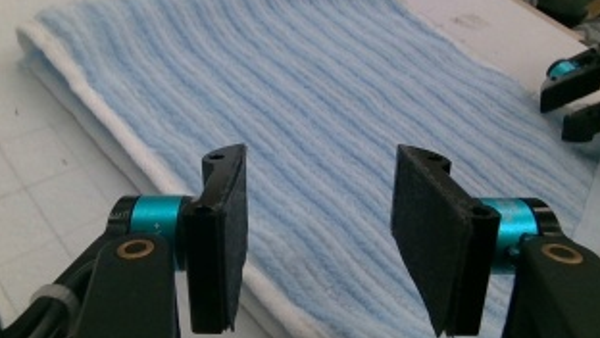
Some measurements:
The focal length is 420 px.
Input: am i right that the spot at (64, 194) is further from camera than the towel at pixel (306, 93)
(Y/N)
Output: N
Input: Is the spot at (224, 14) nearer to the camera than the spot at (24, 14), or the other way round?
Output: the spot at (24, 14)
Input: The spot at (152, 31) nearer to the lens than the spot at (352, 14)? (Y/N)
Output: Y
